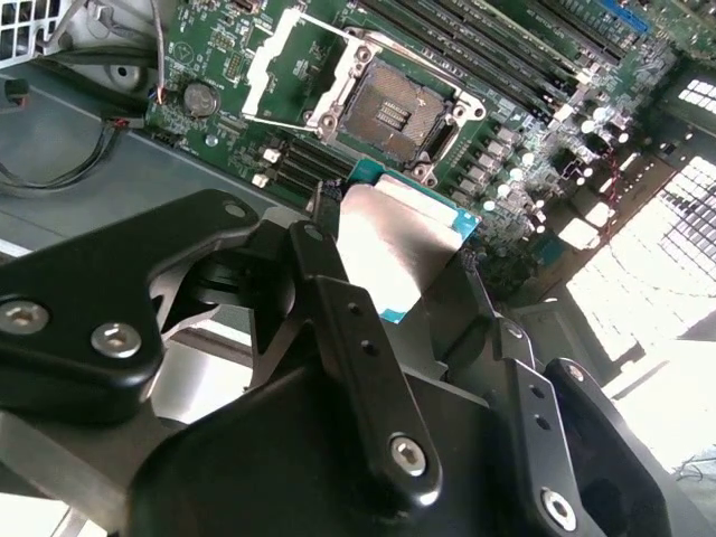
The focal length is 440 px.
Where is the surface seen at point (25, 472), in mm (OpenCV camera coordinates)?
(-45, 28, 60)

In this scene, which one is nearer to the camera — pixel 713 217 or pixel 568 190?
pixel 713 217

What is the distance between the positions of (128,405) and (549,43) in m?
0.29

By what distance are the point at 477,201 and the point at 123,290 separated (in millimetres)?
285

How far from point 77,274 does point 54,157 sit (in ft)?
0.71

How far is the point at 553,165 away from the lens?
0.30 metres

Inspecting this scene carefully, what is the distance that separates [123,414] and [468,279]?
0.344 ft

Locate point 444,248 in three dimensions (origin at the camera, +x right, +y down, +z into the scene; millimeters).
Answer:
(30, -6, 150)

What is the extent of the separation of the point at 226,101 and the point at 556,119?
208 millimetres

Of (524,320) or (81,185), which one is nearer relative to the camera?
(81,185)

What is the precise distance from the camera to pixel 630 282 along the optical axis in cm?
26.8

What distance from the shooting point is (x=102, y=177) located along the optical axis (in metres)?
0.25

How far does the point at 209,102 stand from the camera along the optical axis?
0.28m

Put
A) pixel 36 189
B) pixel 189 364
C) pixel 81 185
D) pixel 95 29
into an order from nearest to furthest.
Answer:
pixel 36 189 < pixel 81 185 < pixel 95 29 < pixel 189 364

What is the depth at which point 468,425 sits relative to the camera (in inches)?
3.32

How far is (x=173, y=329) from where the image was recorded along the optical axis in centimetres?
9.8

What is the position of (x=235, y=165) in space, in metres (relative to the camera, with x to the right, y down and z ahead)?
(-0.085, -0.071, 0.309)

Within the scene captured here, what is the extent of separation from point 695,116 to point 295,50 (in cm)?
24.0

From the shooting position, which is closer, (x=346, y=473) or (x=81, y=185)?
(x=346, y=473)

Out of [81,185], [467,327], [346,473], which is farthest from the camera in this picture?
[81,185]

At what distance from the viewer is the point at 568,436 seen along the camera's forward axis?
0.10 meters

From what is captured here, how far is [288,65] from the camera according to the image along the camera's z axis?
272 mm

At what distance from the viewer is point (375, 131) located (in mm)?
292
